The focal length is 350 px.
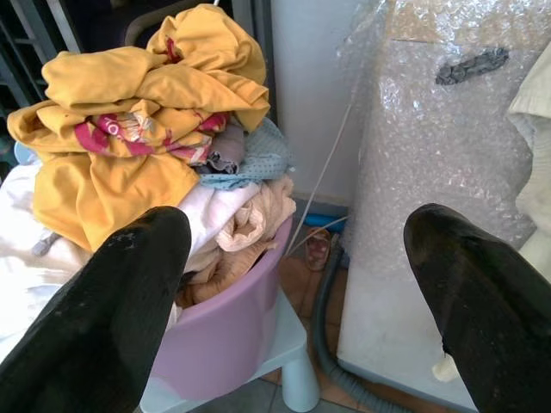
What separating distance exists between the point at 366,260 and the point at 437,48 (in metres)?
0.276

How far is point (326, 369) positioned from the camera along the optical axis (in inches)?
34.09

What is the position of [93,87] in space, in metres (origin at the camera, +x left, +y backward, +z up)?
(0.163, -0.305, 0.105)

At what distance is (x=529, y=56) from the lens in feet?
0.948

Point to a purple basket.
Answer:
[233,330]

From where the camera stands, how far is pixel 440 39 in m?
0.310

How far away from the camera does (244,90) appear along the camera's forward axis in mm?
366

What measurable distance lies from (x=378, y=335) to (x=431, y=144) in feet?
1.499

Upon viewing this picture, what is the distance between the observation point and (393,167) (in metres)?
0.390

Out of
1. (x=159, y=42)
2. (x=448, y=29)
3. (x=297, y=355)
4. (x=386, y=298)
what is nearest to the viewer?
(x=448, y=29)

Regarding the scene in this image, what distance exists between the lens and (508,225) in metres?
0.359

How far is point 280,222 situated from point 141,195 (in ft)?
0.516

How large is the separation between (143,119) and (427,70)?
0.874 feet

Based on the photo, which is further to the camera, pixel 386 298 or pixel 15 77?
pixel 15 77

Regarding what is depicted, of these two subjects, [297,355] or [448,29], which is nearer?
[448,29]

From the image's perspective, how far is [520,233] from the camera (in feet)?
1.173

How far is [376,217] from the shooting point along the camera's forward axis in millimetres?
437

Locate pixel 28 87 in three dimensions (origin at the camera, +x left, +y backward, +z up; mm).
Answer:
(873, -1210, 418)
